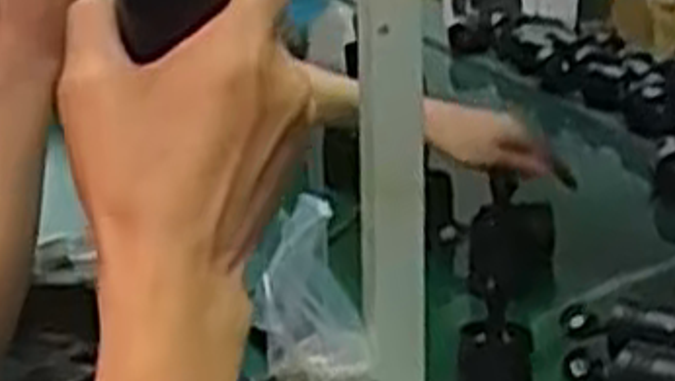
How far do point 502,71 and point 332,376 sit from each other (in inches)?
67.81

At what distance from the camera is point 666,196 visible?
69.96 inches

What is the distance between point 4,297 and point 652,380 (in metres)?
0.49

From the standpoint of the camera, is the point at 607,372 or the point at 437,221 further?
the point at 437,221

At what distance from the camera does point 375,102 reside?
3.422ft

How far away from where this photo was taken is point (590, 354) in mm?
1105

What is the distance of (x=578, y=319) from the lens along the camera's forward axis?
1221mm

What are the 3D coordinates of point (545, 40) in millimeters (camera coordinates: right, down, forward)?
(393, -284, 2685)

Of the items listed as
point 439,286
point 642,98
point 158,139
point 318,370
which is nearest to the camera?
point 158,139

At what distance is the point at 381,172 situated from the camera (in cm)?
105.8

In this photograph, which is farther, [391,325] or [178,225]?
[391,325]

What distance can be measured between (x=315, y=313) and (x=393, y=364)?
0.234ft

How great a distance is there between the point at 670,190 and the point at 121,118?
141.0 centimetres

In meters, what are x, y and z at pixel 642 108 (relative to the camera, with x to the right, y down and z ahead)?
(0.463, -0.124, 2.150)

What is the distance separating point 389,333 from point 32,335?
0.41 metres

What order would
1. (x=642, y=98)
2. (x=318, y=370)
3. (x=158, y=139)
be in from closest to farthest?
(x=158, y=139), (x=318, y=370), (x=642, y=98)

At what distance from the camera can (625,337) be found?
1146 mm

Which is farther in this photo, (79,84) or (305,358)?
(305,358)

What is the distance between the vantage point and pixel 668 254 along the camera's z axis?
2.31 m

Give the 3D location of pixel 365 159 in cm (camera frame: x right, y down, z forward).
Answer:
(2.1, -2.3, 105.0)

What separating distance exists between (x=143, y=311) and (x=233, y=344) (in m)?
0.03

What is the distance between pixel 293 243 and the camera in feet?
3.51

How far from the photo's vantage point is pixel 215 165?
0.45 m
